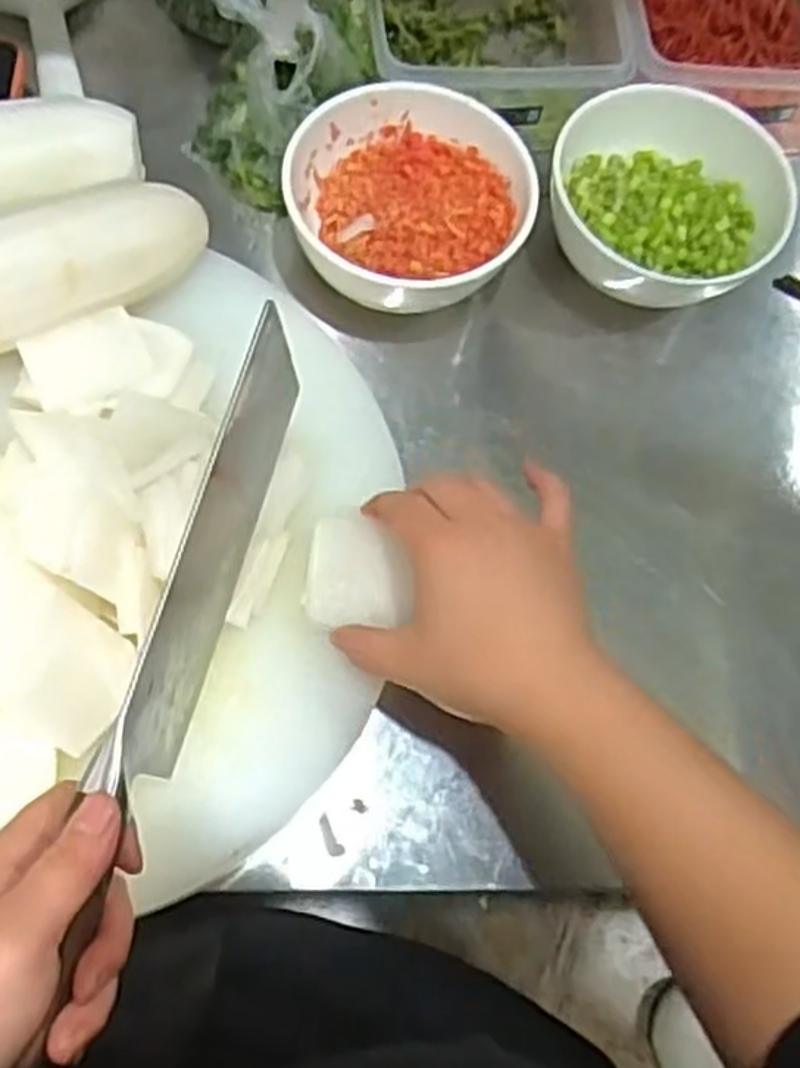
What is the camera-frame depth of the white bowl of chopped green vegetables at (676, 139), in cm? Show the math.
Opposite edges: (549, 196), (797, 196)
True size across the line of sight ≈ 14.5 cm
Size in the image = 797 - 549 = 248 px
Focal length ≈ 980 px
Depth = focal length * true size / size in the image = 980 * 14.5 / 248 = 57.3 cm
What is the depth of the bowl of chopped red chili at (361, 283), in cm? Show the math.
Opposite edges: (282, 198), (540, 198)
True size across the line of sight ≈ 14.8 cm
Size in the image = 540 - 282 = 258 px
Depth = focal length * true size / size in the image = 980 * 14.8 / 258 = 56.2 cm
